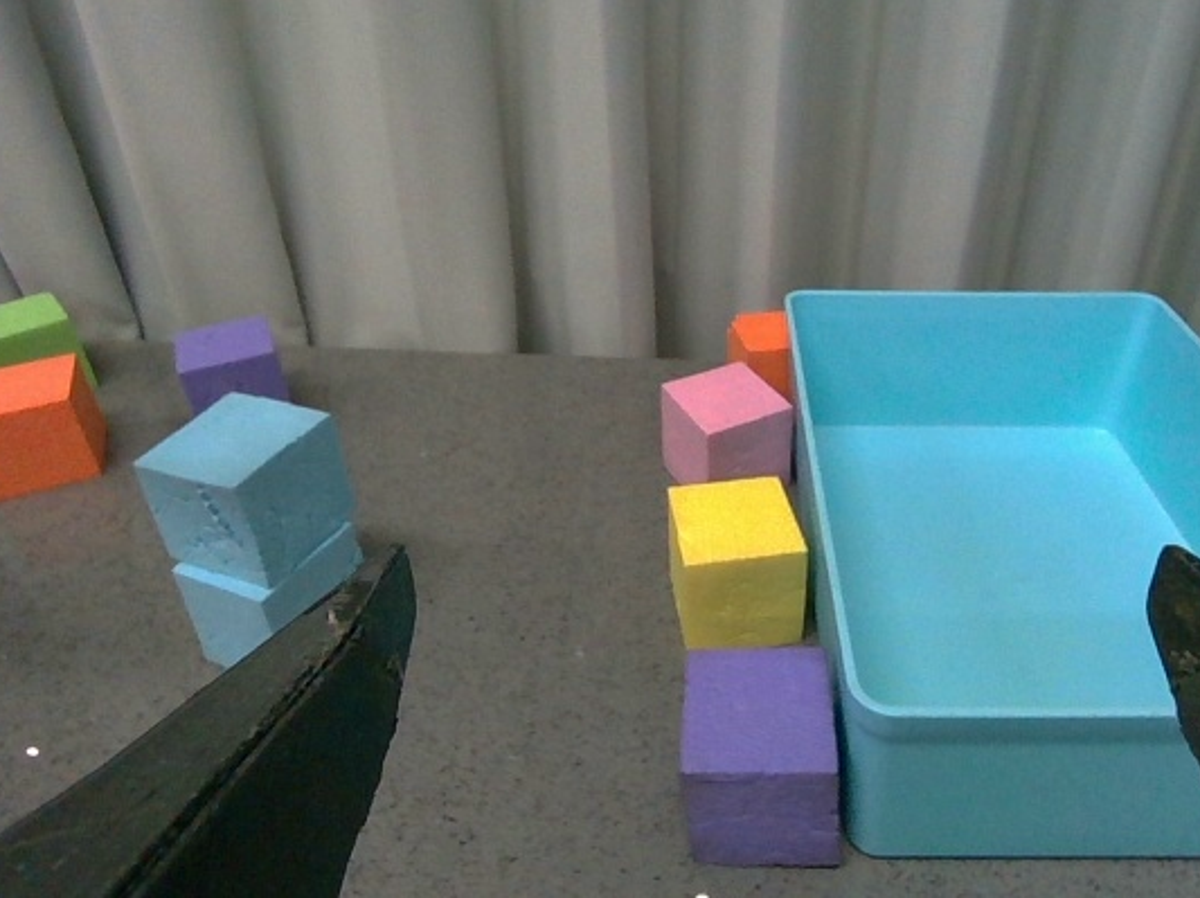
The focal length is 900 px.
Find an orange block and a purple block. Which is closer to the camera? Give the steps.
Orange block: pixel (37, 419), depth ≈ 54.9 cm
Purple block: pixel (757, 750), depth ≈ 33.6 cm
Depths: 33.6 < 54.9
Closer: purple block
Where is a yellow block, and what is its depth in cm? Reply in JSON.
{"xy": [737, 543], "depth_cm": 43.0}
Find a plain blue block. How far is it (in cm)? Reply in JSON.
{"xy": [235, 615], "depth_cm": 41.8}
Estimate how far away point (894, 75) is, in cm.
64.4
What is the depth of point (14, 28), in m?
0.619
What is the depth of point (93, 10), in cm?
58.4
